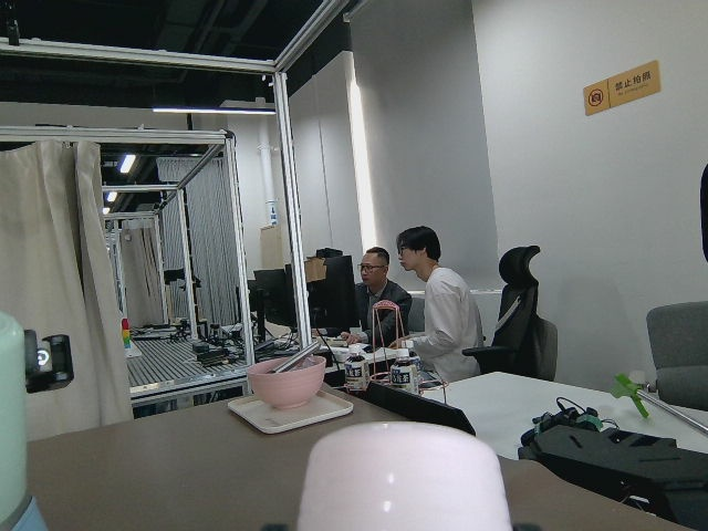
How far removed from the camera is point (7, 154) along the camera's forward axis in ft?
5.50

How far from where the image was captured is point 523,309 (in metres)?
2.49

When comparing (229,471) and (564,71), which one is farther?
(564,71)

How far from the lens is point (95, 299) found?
5.582ft

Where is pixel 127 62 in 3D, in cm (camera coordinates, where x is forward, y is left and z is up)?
(131.3, 58.5, 51.8)

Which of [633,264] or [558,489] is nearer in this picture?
[558,489]

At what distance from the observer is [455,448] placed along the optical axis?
4.99 inches

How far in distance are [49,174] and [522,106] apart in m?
2.57

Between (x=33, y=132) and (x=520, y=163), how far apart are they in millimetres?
2563

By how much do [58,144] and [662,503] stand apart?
1.88 meters

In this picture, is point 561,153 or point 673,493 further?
point 561,153

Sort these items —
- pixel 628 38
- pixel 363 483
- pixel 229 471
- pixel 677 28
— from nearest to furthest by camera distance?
pixel 363 483, pixel 229 471, pixel 677 28, pixel 628 38

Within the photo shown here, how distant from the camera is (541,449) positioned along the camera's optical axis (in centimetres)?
77.3

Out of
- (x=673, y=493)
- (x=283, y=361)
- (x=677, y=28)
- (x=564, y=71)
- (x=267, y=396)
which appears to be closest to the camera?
(x=673, y=493)

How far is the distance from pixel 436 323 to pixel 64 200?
5.531ft

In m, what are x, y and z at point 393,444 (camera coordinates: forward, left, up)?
(0.127, -0.009, -0.045)

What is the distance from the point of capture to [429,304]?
8.528 ft

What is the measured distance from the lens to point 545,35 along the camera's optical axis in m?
2.93

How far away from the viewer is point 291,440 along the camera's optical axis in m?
0.99

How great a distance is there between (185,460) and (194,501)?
7.68 inches

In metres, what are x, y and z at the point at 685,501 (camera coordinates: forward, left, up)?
(0.618, -0.401, -0.289)

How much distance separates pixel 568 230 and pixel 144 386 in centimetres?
232.3

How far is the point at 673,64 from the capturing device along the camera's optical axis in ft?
7.69
